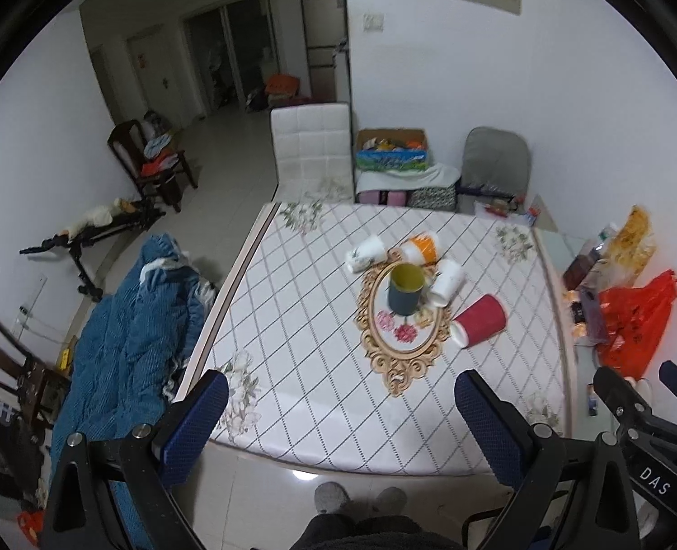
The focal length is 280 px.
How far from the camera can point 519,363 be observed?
489 mm

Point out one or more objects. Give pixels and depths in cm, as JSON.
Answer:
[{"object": "orange-and-white cup", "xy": [420, 248], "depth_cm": 61.6}, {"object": "table", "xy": [293, 413], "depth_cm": 47.0}, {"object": "red cup", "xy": [479, 321], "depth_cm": 48.9}, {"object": "blue quilt", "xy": [126, 341], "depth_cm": 85.1}, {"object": "white patterned cup", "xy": [365, 254], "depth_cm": 62.8}]

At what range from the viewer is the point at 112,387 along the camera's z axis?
821 mm

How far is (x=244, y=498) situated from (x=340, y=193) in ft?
4.968

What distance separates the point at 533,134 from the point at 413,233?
1.088 meters

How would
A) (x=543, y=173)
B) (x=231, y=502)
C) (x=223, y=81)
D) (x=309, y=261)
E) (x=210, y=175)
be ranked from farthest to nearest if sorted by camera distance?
(x=223, y=81)
(x=210, y=175)
(x=543, y=173)
(x=231, y=502)
(x=309, y=261)

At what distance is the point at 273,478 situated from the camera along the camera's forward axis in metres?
0.929

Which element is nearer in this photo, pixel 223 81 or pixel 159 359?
pixel 159 359

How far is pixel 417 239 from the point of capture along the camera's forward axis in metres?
0.627

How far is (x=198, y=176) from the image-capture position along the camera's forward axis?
249.5 centimetres

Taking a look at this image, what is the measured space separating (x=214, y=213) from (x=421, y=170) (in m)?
1.644

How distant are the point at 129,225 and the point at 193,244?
26.33 inches

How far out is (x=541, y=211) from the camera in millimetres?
1069

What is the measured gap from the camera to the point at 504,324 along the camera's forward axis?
48.8 cm

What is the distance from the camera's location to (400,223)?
0.763m

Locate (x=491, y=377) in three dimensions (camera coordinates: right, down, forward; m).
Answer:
(0.316, 0.207, 0.478)

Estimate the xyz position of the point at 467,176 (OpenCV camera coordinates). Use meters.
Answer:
(0.683, -0.534, 1.293)

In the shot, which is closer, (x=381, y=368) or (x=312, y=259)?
(x=381, y=368)
